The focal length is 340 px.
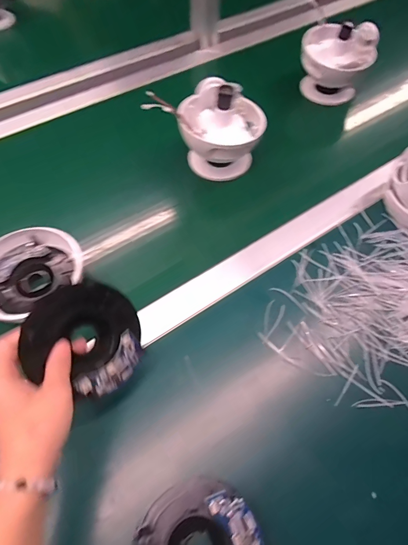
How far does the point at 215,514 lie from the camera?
275 mm

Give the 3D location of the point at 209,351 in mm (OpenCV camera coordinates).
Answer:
(6, 87, 370)

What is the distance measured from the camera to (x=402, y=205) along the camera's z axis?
447mm

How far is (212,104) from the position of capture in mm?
497

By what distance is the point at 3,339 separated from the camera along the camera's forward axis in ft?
0.88

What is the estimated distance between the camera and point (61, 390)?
0.837ft

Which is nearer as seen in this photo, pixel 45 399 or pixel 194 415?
pixel 45 399

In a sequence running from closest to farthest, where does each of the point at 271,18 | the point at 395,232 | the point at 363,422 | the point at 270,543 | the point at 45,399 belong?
the point at 45,399 < the point at 270,543 < the point at 363,422 < the point at 395,232 < the point at 271,18

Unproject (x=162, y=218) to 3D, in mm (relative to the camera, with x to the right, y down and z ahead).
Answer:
(-58, -76, 475)

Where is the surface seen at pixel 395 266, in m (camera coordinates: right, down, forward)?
(0.242, -0.008, 0.429)

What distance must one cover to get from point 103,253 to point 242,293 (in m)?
0.19

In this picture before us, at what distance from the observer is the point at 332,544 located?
296mm

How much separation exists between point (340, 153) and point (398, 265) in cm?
39.3

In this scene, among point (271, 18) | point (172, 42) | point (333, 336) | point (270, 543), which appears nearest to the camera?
point (270, 543)

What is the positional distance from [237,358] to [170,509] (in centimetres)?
14.8

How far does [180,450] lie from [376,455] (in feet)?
0.61

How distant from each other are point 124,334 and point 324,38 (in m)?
0.60

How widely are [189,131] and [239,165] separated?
0.322 feet

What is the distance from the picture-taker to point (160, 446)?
1.102ft

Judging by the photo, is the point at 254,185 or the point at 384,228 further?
the point at 254,185

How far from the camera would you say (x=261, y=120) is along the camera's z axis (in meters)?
0.48

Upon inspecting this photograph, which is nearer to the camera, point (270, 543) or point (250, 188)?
point (270, 543)

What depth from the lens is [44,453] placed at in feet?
0.75
